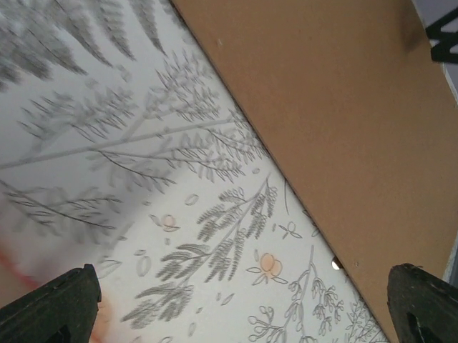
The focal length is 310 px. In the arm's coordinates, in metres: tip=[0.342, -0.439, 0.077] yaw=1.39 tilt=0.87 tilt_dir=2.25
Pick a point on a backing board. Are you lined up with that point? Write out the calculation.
Backing board: pixel (353, 107)
Where the gripper would land if it went straight down: (159, 264)
Gap right in the picture: about 0.163 m
Gap up in the picture: about 0.114 m
Picture right, in the arm's axes = (cos(yaw), sin(yaw)) = (cos(1.39), sin(1.39)) = (0.180, 0.984)
Picture up, in the arm's axes = (-sin(yaw), cos(yaw)) = (-0.984, 0.180)
Move = gap right * picture right + gap up * picture up = 0.163 * (0.180, 0.984) + 0.114 * (-0.984, 0.180) = (-0.083, 0.181) m
New position = tip + move = (0.342, -0.439) + (-0.083, 0.181) = (0.259, -0.258) m
Distance to move = sqrt((-0.083)^2 + 0.181^2) = 0.199 m
Lined up (within 0.02 m)? 0.199 >= 0.02, so no
